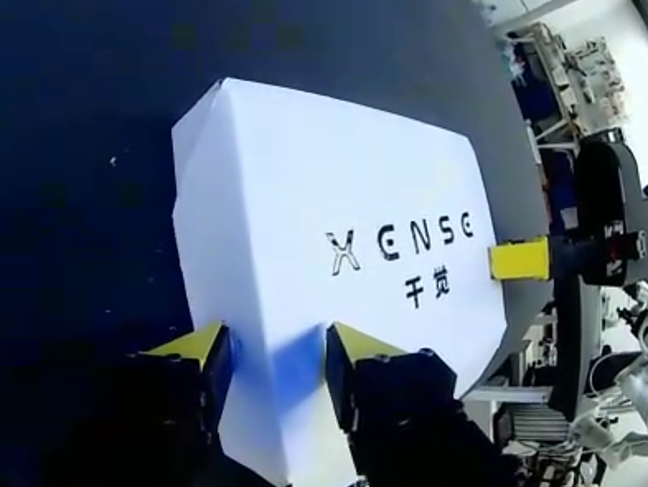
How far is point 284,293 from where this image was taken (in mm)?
112

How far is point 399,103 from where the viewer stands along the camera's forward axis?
24.8cm

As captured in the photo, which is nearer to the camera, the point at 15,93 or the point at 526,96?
the point at 15,93

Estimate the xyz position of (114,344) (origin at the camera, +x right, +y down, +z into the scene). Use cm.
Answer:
(-7.0, 3.7, 10.1)

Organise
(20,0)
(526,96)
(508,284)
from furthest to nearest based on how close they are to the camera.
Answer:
1. (526,96)
2. (508,284)
3. (20,0)

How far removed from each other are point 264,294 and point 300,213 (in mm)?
32

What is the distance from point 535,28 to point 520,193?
180.87 inches

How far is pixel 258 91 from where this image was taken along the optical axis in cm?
11.8

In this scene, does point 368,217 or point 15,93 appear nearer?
point 15,93

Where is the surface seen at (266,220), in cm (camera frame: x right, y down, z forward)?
(-1.8, -0.7, 11.1)

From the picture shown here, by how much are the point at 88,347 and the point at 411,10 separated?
41.1 centimetres

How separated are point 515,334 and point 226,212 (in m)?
0.389

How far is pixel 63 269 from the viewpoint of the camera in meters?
0.092

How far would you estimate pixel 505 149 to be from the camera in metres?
0.440

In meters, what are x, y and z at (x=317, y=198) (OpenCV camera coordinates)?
(-0.002, -0.016, 0.127)

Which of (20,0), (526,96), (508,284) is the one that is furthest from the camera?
(526,96)

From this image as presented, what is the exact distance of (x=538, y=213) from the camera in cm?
53.1

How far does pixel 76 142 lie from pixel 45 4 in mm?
71

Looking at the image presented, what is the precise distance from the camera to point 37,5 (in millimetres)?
82

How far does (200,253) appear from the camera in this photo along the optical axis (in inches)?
4.60

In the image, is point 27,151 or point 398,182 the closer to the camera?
point 27,151

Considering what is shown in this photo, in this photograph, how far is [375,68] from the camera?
23.4 centimetres

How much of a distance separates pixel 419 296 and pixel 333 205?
66 millimetres
